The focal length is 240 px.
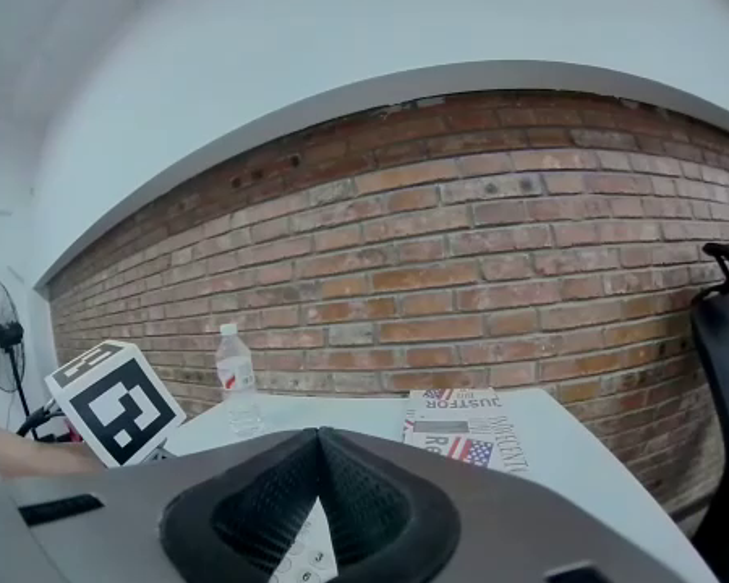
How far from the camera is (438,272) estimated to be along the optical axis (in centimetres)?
54.4

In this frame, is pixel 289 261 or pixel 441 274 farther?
pixel 289 261

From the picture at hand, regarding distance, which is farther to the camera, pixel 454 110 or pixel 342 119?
pixel 342 119

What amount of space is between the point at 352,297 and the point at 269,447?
501mm

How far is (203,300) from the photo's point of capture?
26.06 inches

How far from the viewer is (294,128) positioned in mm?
537

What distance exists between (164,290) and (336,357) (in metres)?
0.674

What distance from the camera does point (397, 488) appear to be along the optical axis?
61 millimetres

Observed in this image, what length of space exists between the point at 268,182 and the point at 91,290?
48.97 inches

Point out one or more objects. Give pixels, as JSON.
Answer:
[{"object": "keypad", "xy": [300, 582]}]

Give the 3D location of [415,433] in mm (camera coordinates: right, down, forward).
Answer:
(86, 218, 351)

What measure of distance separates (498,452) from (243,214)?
76.3cm

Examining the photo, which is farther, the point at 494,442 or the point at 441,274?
the point at 441,274

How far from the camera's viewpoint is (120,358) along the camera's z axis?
0.104m

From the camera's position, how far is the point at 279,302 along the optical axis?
0.612 meters

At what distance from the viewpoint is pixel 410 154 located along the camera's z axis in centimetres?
54.9

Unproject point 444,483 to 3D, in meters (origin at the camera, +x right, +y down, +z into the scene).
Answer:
(0.028, 0.059, 0.064)

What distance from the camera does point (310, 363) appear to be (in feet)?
1.962
